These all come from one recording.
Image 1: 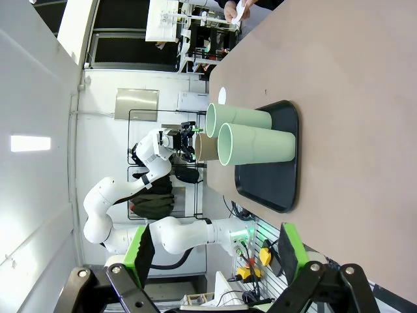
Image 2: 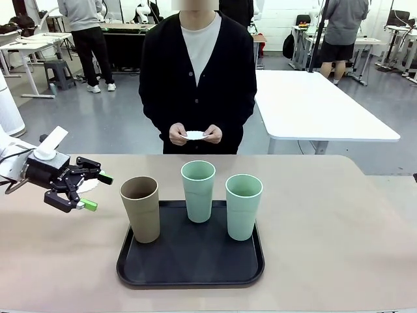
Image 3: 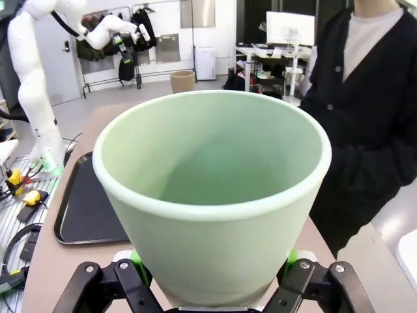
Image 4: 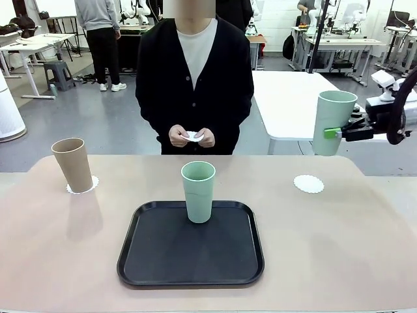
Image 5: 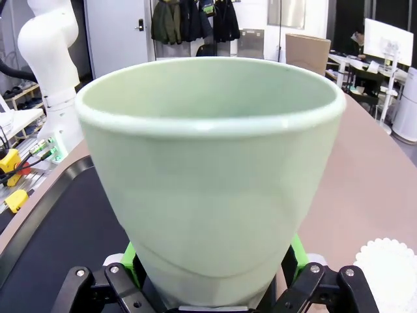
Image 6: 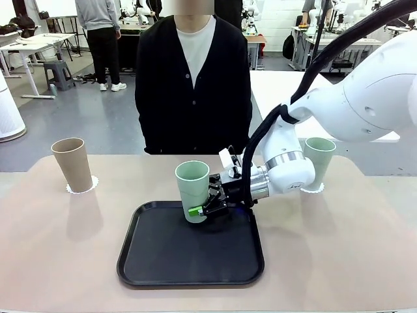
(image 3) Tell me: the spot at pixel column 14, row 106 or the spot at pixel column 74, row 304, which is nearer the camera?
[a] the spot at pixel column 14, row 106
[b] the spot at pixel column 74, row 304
b

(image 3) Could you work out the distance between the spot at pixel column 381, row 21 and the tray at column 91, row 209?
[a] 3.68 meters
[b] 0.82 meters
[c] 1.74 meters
b

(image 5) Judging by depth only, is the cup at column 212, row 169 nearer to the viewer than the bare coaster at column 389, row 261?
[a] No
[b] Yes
b

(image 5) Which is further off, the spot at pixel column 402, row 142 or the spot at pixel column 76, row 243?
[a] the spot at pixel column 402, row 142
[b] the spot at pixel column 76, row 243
a

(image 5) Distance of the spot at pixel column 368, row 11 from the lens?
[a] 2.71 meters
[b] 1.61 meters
a

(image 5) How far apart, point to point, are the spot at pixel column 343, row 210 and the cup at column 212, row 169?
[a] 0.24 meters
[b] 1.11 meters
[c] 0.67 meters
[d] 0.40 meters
a

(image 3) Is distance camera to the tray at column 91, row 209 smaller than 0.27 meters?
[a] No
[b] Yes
a

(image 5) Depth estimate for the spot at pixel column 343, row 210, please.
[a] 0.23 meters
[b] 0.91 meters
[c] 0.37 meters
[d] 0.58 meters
a

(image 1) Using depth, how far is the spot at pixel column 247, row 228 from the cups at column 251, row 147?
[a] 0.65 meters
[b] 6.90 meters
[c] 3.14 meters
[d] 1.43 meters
a

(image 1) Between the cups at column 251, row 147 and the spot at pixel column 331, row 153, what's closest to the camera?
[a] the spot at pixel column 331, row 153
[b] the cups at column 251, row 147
a

